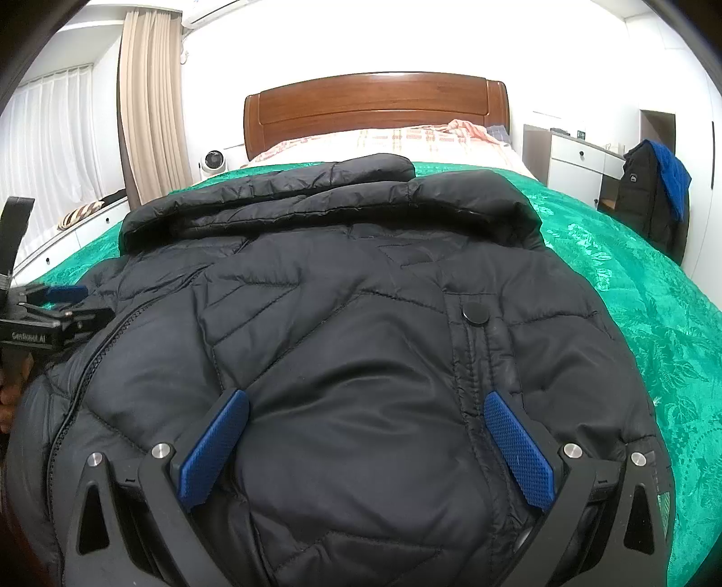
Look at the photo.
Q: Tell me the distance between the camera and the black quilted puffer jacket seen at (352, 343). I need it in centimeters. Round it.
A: Estimated at 12 centimetres.
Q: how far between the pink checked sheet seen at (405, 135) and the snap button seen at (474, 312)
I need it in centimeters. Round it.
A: That's roughly 163 centimetres.
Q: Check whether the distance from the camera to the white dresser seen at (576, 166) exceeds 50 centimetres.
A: yes
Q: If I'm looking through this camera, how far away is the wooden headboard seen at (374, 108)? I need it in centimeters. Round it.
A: It's roughly 147 centimetres from the lens.
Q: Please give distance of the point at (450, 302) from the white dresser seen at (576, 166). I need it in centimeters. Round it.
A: Estimated: 177 centimetres.
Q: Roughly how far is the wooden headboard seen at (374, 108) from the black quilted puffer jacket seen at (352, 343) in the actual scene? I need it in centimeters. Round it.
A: I get 190 centimetres.
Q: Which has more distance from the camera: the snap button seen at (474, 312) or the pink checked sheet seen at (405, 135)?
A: My answer is the pink checked sheet.
